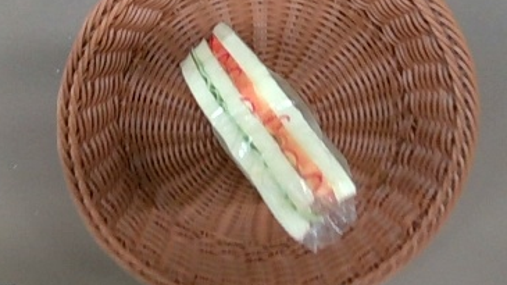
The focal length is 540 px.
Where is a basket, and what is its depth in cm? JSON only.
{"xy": [134, 199], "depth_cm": 42.5}
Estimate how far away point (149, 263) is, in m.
0.41
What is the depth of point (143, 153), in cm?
42.3
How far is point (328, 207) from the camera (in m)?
0.31
